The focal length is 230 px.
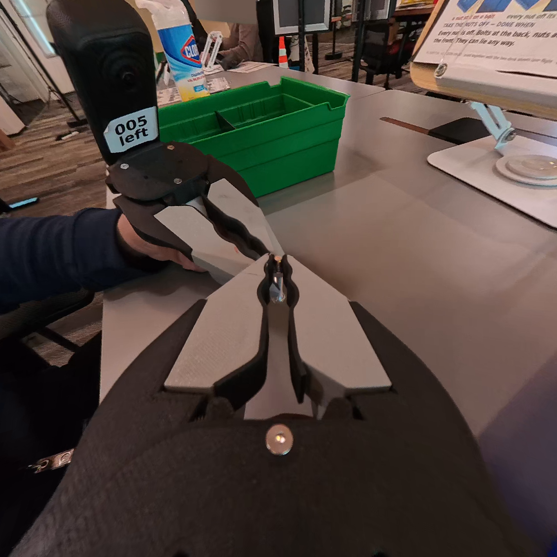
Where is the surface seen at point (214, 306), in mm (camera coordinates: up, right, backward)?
(-11, -25, -92)

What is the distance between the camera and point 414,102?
55.9cm

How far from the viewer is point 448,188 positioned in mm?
323

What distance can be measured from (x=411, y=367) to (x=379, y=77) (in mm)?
4493

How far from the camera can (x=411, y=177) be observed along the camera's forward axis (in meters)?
0.352

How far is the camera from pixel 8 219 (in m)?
0.281

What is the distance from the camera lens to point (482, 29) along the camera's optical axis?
0.803ft

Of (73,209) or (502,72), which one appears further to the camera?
(73,209)

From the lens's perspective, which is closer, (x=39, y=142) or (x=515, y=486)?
(x=515, y=486)

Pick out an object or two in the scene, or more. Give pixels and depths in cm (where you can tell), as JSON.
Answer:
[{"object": "cleaner container", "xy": [180, 57], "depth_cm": 57.8}, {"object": "silver bolt", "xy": [278, 283]}, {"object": "divider", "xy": [271, 141], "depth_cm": 30.7}, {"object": "white stand", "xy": [497, 168], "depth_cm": 32.3}]

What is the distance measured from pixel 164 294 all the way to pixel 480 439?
293 millimetres

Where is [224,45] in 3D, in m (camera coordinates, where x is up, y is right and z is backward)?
(1.257, -0.294, -1.263)

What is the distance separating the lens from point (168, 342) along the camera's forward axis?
3.03 inches

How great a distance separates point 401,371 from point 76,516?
77 millimetres

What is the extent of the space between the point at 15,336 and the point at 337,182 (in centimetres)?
53.3

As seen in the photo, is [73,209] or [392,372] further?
[73,209]

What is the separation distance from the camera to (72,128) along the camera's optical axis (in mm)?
3915

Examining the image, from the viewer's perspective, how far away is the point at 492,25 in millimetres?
238
